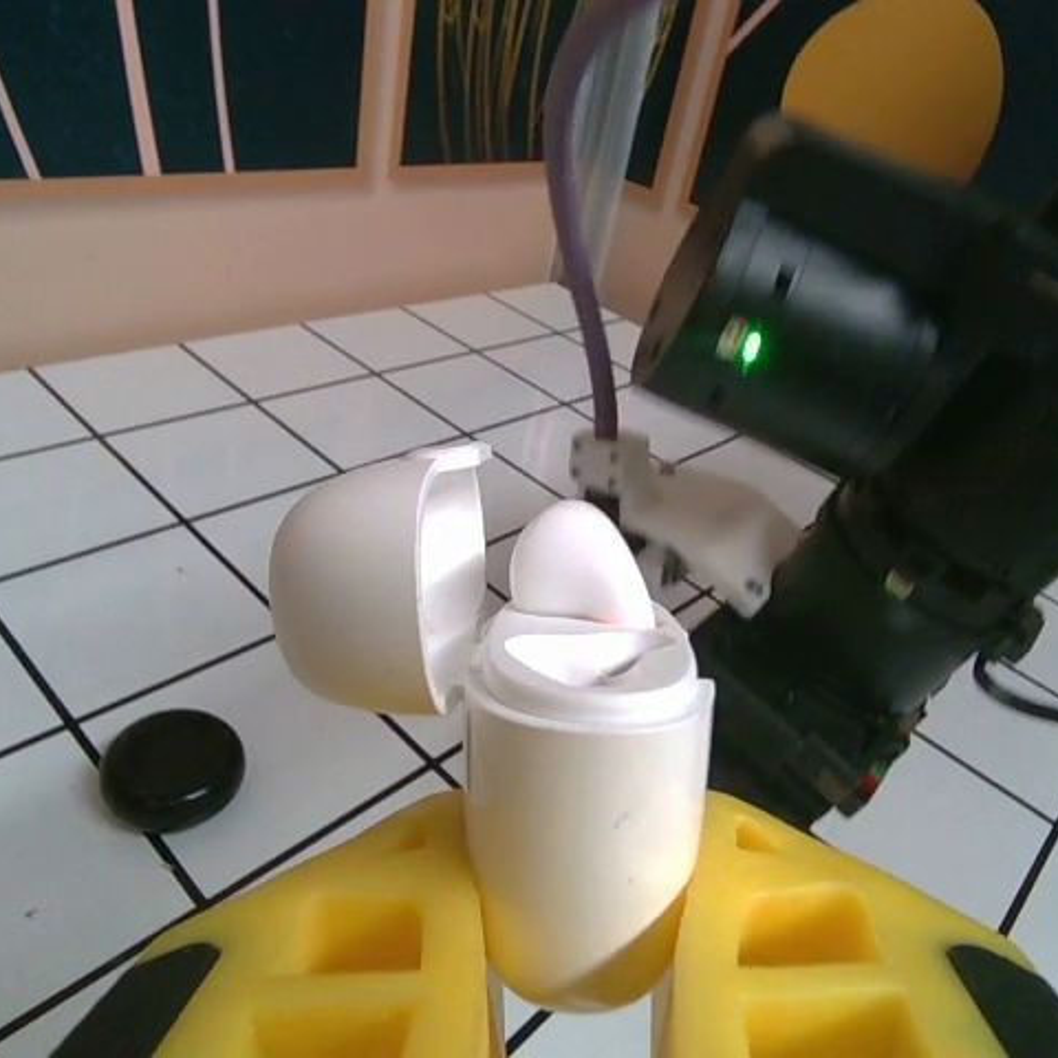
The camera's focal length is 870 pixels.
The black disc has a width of 4.8cm.
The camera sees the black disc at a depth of 30.9cm.
